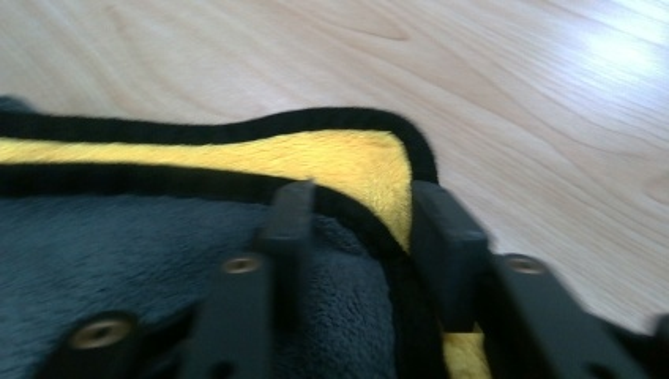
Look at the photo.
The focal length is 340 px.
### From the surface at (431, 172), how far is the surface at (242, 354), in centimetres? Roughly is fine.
My estimate is 7 centimetres.

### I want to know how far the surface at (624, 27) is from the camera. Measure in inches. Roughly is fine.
Approximately 5 inches.

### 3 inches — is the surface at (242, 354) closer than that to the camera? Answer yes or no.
yes

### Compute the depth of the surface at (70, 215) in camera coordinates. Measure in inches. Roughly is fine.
It's 4 inches away.

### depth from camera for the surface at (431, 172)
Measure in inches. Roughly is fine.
Roughly 4 inches from the viewpoint.

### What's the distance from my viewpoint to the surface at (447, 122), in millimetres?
Estimated at 127 millimetres.

